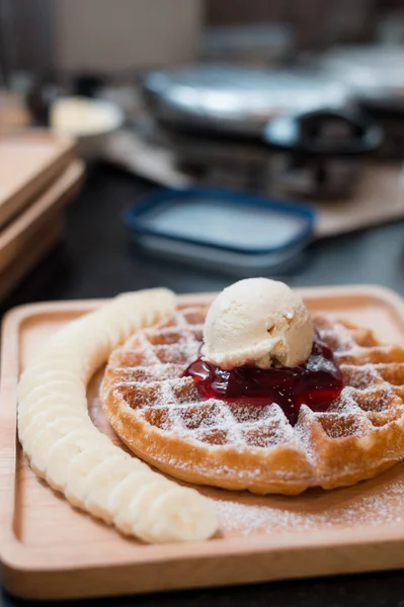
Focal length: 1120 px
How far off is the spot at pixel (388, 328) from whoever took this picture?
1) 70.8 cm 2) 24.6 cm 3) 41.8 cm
1
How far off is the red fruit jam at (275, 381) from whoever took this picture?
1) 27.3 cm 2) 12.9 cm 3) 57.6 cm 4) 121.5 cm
3
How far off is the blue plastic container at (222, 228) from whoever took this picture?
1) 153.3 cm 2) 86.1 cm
2
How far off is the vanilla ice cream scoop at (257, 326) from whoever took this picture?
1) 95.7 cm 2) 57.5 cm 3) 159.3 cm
2
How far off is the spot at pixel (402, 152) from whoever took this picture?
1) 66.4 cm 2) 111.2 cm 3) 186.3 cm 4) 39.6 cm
2
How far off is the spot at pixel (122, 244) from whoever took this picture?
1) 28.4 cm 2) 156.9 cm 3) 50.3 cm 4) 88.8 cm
4
